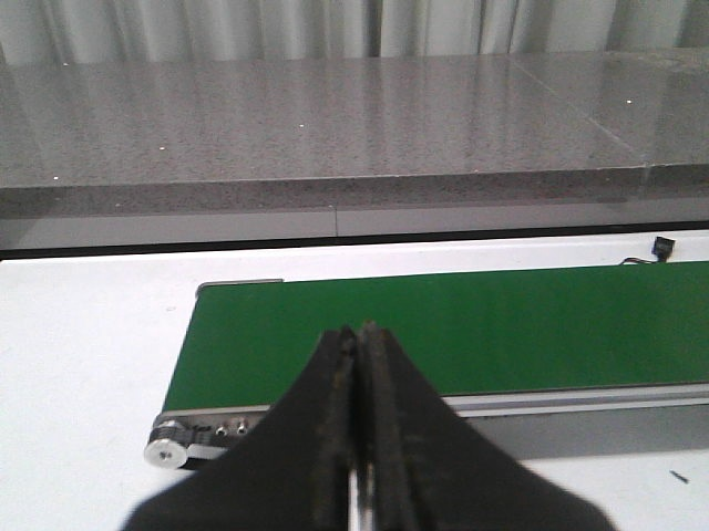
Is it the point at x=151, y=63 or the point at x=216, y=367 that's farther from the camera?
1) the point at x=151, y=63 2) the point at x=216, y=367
1
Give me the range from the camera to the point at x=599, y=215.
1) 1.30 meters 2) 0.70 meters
2
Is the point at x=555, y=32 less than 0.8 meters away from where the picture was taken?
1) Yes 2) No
2
